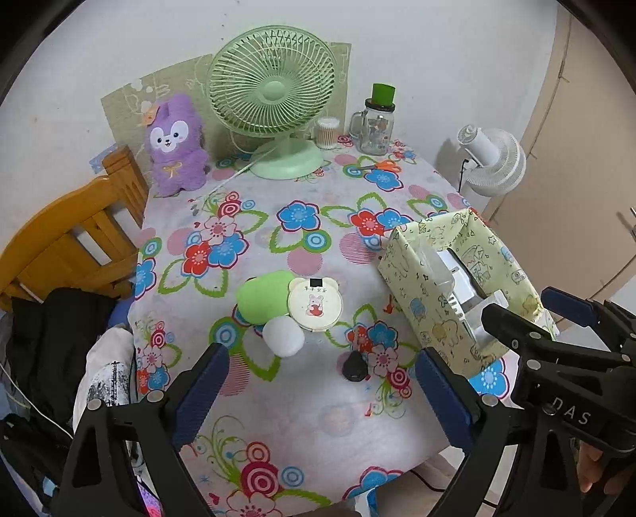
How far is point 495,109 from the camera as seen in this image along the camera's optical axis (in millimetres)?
664

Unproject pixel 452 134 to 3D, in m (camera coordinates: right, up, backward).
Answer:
(0.531, 0.574, -0.749)

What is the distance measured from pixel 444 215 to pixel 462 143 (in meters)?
0.581

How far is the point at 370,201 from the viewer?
0.458 metres

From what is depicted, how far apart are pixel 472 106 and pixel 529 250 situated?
0.908 metres

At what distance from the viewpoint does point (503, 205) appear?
111.3cm

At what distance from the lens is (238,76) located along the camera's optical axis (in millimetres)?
254

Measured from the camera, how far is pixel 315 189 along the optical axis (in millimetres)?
471

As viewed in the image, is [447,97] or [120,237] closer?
[120,237]

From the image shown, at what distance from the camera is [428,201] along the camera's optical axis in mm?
470

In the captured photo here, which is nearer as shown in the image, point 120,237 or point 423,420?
point 423,420

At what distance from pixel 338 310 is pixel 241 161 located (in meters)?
0.448

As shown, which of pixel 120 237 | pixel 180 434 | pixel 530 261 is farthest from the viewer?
pixel 530 261

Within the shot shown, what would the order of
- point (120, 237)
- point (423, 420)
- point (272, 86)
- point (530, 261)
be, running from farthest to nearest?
point (530, 261) → point (120, 237) → point (272, 86) → point (423, 420)

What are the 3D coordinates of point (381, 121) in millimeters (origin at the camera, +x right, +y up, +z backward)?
(142, 366, -475)

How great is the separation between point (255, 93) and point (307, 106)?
91 millimetres

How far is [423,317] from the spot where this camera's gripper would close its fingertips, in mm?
192

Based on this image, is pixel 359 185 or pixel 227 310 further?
pixel 359 185

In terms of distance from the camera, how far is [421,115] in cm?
64.1

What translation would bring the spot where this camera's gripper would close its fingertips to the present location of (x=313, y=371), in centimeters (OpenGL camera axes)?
(-0.9, -8.2, -15.8)

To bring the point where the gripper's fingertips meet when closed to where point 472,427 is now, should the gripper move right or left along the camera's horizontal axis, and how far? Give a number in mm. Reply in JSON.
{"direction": "right", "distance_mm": 52}

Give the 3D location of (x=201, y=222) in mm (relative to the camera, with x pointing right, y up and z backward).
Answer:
(-227, 105, -419)

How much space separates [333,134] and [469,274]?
1.486ft

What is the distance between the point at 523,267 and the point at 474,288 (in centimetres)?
125.5

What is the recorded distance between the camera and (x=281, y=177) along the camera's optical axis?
1.599ft

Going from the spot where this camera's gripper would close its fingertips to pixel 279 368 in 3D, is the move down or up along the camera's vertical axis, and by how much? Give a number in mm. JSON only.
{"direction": "down", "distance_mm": 79}

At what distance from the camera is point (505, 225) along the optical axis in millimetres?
1151
